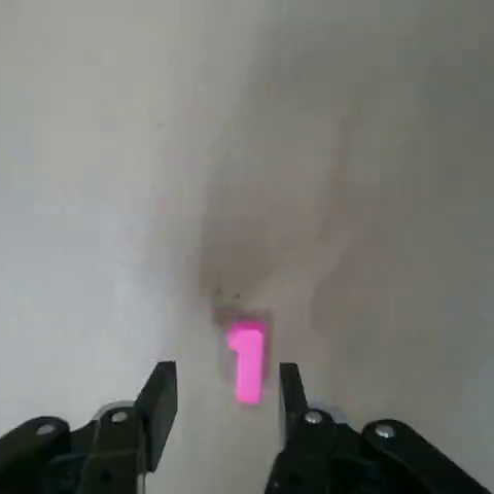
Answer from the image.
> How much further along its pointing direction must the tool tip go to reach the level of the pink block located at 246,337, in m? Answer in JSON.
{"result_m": 0.021}
